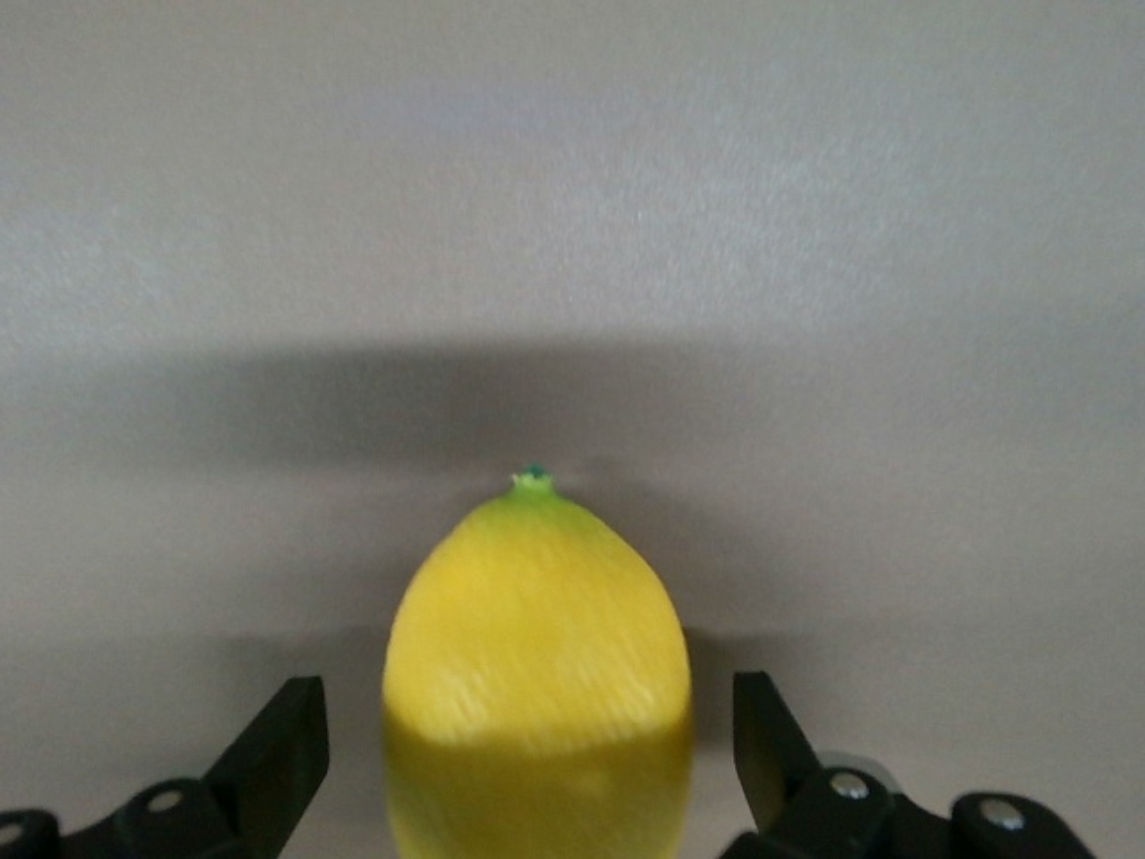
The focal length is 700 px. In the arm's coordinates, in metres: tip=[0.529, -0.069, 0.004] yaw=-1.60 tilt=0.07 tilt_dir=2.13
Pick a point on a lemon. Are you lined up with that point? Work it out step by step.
Lemon: at (539, 680)
Spot straight below the gripper: (531, 684)
Offset right in the image ~ 0.006 m
Offset up in the image ~ 0.023 m
Image right, in the arm's axes = (cos(yaw), sin(yaw)) = (cos(-1.60), sin(-1.60)) = (-0.029, -1.000)
Image up, in the arm's axes = (-sin(yaw), cos(yaw)) = (1.000, -0.029)
Move = offset right * image right + offset up * image up = 0.006 * (-0.029, -1.000) + 0.023 * (1.000, -0.029) = (0.023, -0.007) m
Goal = tip + move = (0.529, -0.069) + (0.023, -0.007) = (0.552, -0.076) m
Distance to move = sqrt(0.023**2 + (-0.007)**2) = 0.024 m
Lined up (within 0.02 m)? 0.024 >= 0.02, so no
